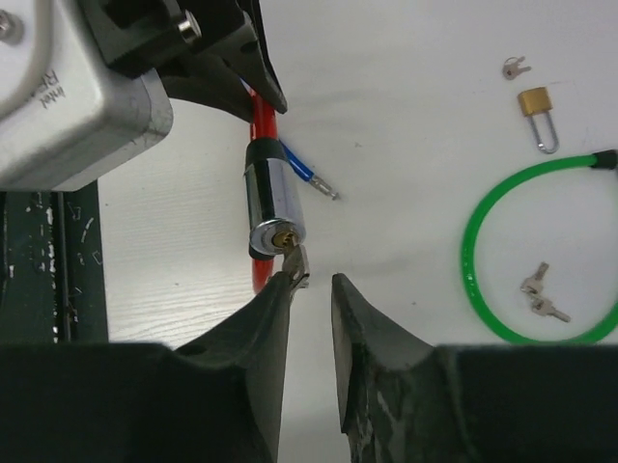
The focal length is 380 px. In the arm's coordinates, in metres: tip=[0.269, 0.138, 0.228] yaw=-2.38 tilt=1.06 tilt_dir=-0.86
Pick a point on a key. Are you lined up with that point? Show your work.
Key: pixel (544, 308)
Spot straight below the gripper: (310, 283)
Error right in the picture ≈ 0.251 m
Error up in the picture ≈ -0.014 m
Picture right, in the arm's axes = (cos(yaw), sin(yaw)) = (cos(-2.38), sin(-2.38)) = (-0.724, -0.690)
Picture up, in the arm's axes = (-sin(yaw), cos(yaw)) = (0.690, -0.724)
Move = error right × picture right + error up × picture up = 0.251 × (-0.724, -0.690) + (-0.014) × (0.690, -0.724) = (-0.191, -0.163) m
Target = tip + move = (0.269, 0.138) + (-0.191, -0.163) = (0.078, -0.025) m
Distance to move = √((-0.191)² + (-0.163)²) = 0.251 m
Lined up (within 0.02 m)? 0.251 ≥ 0.02, so no
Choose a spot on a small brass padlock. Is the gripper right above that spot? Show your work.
Small brass padlock: pixel (535, 101)
Spot straight below the gripper: (310, 283)
Error right in the picture ≈ 0.258 m
Error up in the picture ≈ 0.207 m
Picture right, in the arm's axes = (cos(yaw), sin(yaw)) = (cos(-2.38), sin(-2.38)) = (-0.724, -0.690)
Picture up, in the arm's axes = (-sin(yaw), cos(yaw)) = (0.690, -0.724)
Move = error right × picture right + error up × picture up = 0.258 × (-0.724, -0.690) + 0.207 × (0.690, -0.724) = (-0.044, -0.328) m
Target = tip + move = (0.269, 0.138) + (-0.044, -0.328) = (0.225, -0.190) m
Distance to move = √((-0.044)² + (-0.328)²) = 0.331 m
Lined up (within 0.02 m)? 0.331 ≥ 0.02, so no
